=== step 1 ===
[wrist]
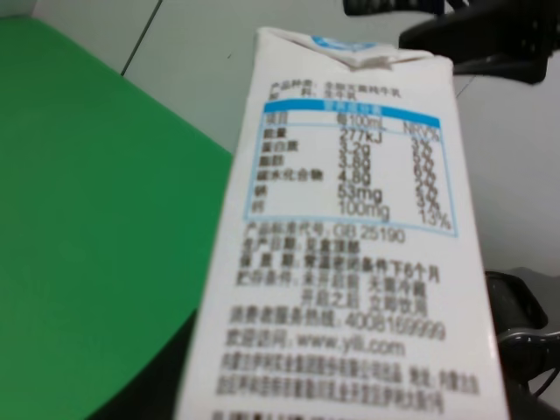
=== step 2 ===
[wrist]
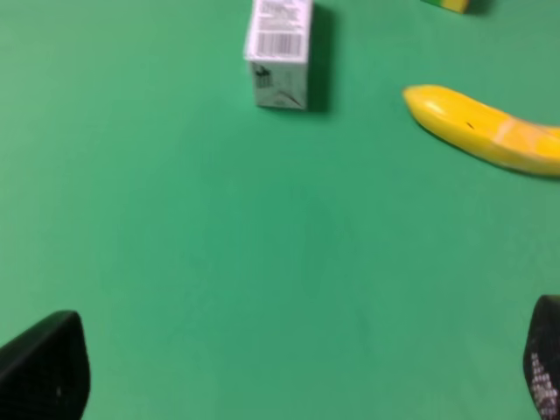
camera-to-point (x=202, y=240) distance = 382 mm.
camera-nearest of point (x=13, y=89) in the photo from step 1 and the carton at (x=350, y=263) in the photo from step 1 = The carton at (x=350, y=263) in the photo from step 1.
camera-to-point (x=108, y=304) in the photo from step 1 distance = 444 mm.
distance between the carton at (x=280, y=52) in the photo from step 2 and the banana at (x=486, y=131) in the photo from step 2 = 158 mm.
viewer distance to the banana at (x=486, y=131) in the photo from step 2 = 386 mm.
